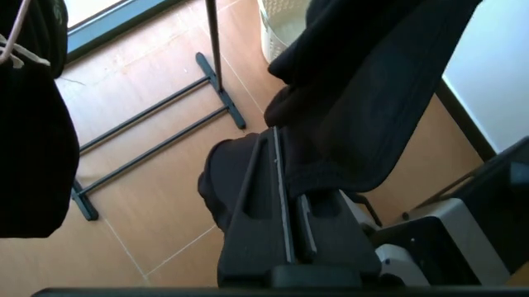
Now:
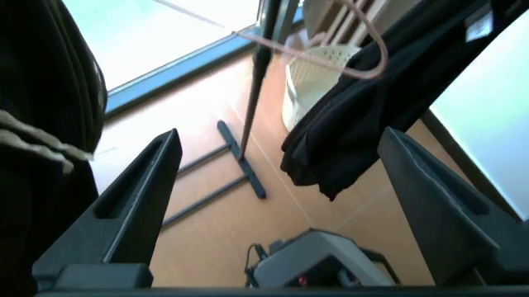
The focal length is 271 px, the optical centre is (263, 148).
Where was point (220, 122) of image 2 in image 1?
[198, 54]
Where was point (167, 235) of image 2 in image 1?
[151, 164]
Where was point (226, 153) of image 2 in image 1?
[206, 85]
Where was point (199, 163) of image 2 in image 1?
[180, 95]
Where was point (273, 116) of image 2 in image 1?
[252, 48]
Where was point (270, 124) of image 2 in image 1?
[250, 57]
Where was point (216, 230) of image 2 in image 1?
[199, 158]
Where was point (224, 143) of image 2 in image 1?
[203, 75]
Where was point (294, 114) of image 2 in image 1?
[269, 41]
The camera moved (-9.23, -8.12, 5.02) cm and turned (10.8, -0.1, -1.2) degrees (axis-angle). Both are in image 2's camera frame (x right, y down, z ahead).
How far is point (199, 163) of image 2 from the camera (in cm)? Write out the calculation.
Same point in image 1: (180, 95)
Lens distortion: small
With the camera's turn undone = (180, 95) rotated by (-10.8, 0.1, 1.2) degrees = (183, 145)
Parallax in y = 145 - 163 = -18 px
Pixels from centre = 145 - 148 = -3 px
Depth = (focal length · move down - pixels from centre · move ahead) / parallax = (271 · (-8.12) - (-3) · 5.02) / (-18) = (-2200.52 - (-15.06)) / (-18) = -2185.46 / (-18) = 121.4 cm
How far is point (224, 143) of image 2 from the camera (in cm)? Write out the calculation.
Same point in image 1: (203, 75)
Lens distortion: small
With the camera's turn undone = (203, 75) rotated by (-10.8, 0.1, 1.2) degrees = (206, 127)
Parallax in x = 206 - 224 = -18 px
Pixels from centre = 206 - 263 = -57 px
Depth = (focal length · move right - pixels from centre · move ahead) / parallax = (271 · (-9.23) - (-57) · 5.02) / (-18) = (-2501.33 - (-286.14)) / (-18) = -2215.19 / (-18) = 123.1 cm
